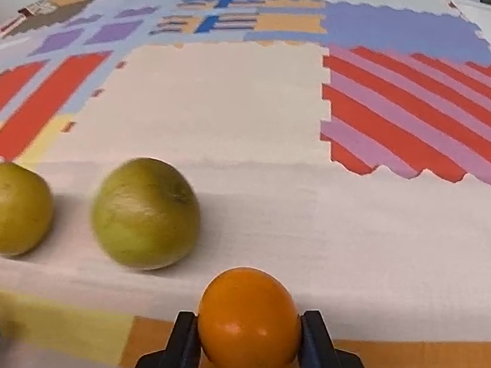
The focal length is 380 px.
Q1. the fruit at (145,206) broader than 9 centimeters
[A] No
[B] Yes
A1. [A] No

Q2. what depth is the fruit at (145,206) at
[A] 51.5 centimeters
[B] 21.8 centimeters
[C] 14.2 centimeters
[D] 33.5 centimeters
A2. [C] 14.2 centimeters

